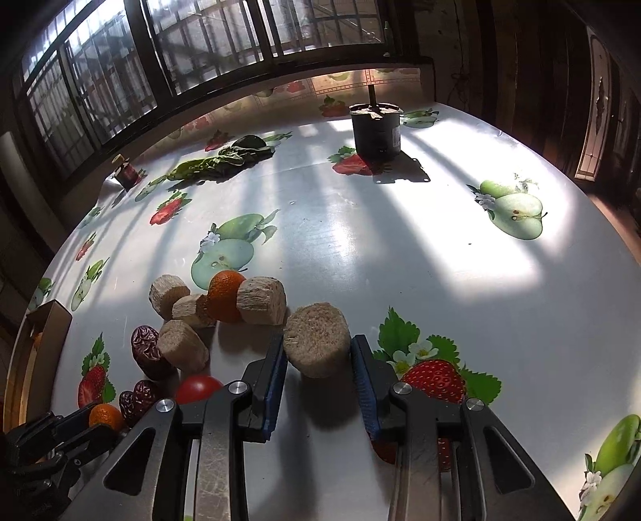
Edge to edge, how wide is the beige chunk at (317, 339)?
Approx. 3.0 cm
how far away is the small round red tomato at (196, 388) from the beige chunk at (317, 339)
Approx. 6.7 cm
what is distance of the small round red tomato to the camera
Approx. 10.4 cm
